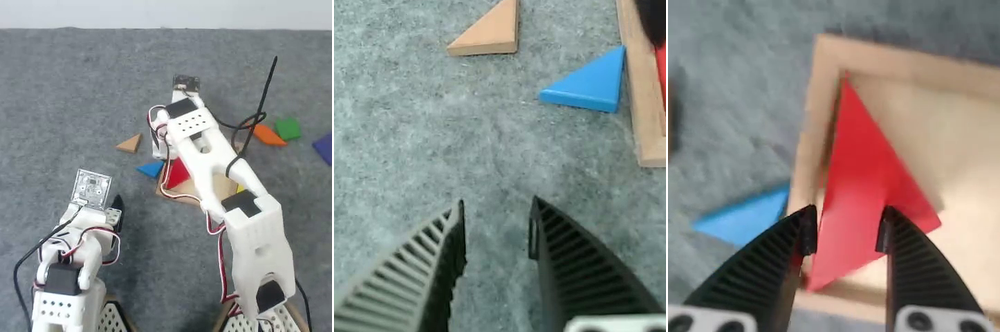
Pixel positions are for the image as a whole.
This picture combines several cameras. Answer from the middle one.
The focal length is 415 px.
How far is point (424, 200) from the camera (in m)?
0.179
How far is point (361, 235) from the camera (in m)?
0.175
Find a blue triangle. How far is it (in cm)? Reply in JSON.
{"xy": [589, 86], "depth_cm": 18.7}
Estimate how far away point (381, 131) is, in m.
0.196
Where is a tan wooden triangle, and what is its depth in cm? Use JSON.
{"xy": [493, 34], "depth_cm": 20.3}
